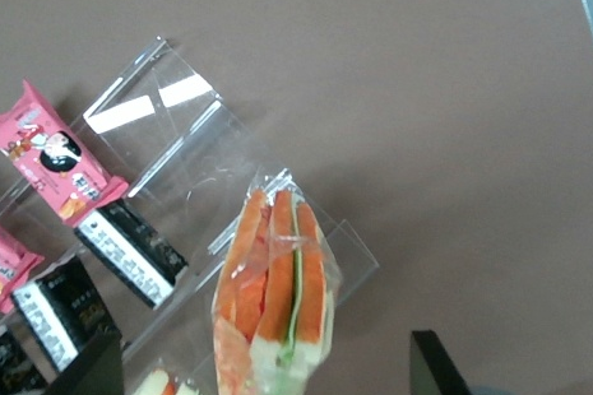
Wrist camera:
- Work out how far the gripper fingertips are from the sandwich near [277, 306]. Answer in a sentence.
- Distance is 67 mm.
